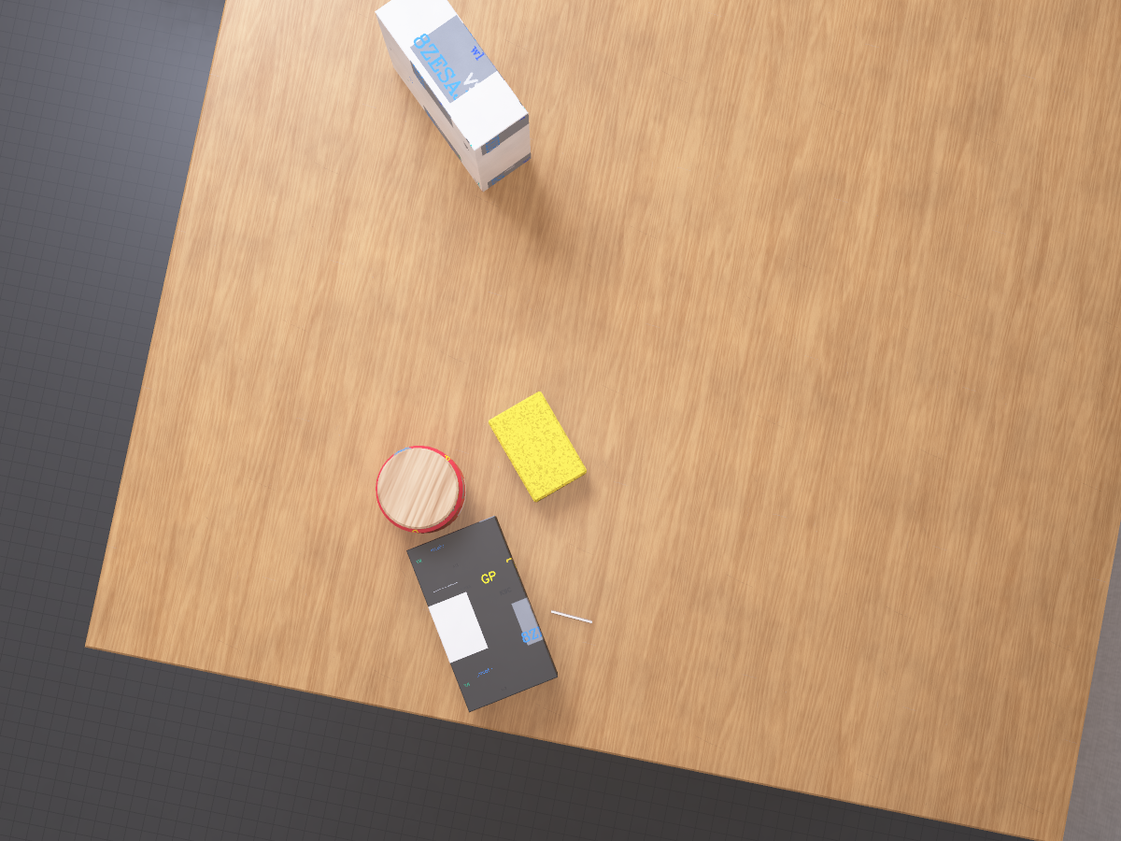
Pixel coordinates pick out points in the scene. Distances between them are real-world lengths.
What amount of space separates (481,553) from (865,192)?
53.2cm

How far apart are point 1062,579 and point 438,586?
62.0 cm

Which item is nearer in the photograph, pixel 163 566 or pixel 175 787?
pixel 163 566

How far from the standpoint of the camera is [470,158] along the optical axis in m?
1.78

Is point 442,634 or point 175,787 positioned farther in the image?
point 175,787

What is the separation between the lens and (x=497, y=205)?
1890mm

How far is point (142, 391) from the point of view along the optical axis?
6.157 feet

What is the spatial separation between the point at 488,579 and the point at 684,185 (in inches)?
17.53

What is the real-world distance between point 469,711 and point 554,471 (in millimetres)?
247

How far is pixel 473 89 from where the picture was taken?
1.70 metres

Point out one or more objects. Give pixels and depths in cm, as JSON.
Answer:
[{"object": "jar", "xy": [420, 490], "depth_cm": 177.4}, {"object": "sponge", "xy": [537, 447], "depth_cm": 184.3}]

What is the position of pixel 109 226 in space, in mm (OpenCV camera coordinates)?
(-662, -285, 2756)

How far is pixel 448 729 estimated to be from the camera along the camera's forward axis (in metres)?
2.71

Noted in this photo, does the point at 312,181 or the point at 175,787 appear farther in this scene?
the point at 175,787

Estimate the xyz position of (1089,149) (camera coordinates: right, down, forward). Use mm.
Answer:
(535, -273, 1896)

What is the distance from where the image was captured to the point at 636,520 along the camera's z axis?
1869 millimetres

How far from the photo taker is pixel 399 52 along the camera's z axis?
68.57 inches

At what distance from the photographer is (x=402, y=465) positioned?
1.77 meters
